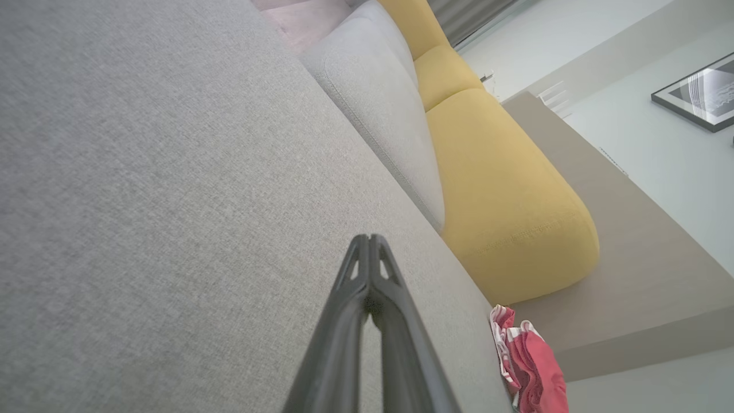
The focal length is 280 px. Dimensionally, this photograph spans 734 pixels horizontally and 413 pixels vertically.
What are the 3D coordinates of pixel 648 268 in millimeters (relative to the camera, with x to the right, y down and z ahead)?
(784, 139, 746)

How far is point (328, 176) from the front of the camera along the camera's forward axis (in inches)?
11.05

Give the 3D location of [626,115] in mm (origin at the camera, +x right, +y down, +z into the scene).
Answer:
(1381, -549, 1428)

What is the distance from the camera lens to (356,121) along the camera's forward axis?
59.3 cm

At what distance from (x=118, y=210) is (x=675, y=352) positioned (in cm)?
122.0

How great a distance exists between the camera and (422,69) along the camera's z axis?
2180 millimetres

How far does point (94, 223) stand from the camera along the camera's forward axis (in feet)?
0.395

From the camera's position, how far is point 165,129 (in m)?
0.164

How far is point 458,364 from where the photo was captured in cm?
33.4

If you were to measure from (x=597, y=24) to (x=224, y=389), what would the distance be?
253.2 centimetres

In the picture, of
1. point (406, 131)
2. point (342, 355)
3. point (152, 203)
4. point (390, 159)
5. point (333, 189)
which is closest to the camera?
point (342, 355)

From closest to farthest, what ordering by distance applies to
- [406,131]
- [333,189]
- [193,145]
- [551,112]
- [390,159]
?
1. [193,145]
2. [333,189]
3. [390,159]
4. [406,131]
5. [551,112]

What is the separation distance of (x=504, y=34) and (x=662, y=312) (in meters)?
2.726

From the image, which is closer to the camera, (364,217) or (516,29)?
(364,217)

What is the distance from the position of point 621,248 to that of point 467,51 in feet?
8.980

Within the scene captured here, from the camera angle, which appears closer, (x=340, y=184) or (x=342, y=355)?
(x=342, y=355)

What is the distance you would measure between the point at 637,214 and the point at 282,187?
1.118 metres

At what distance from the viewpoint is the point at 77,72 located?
137 millimetres

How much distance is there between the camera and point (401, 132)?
70.9cm

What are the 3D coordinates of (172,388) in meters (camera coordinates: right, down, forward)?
(-0.087, 0.076, 0.122)

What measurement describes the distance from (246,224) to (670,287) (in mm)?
1018

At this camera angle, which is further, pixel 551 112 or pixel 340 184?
pixel 551 112

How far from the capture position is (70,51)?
0.453ft
